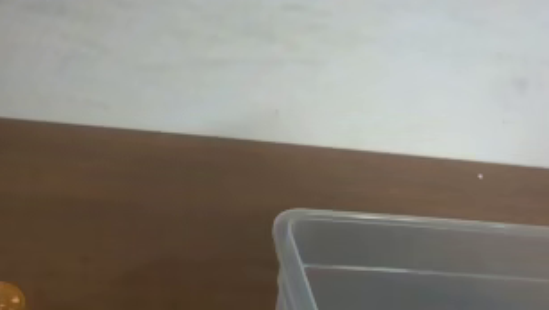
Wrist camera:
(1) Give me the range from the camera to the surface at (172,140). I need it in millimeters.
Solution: 611 mm.
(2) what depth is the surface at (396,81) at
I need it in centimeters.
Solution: 65.3 cm.
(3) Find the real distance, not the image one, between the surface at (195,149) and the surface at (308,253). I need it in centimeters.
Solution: 30.5 cm.
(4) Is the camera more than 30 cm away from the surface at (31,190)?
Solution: Yes.
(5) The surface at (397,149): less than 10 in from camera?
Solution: No.
